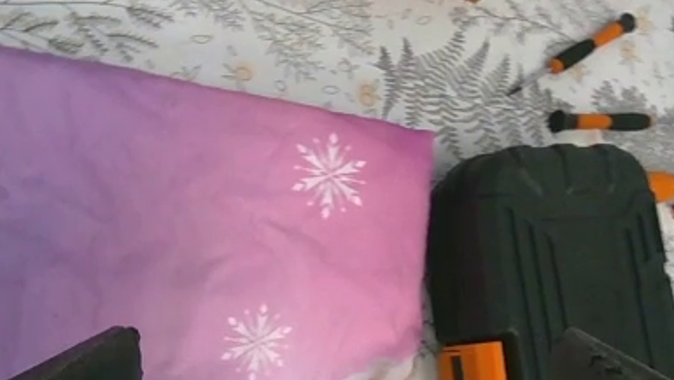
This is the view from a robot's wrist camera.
Which border of the image, right or left, is farther from the orange latch?
A: right
B: left
B
Is it true that the orange latch is anywhere but the left half of the image?
A: yes
B: no
A
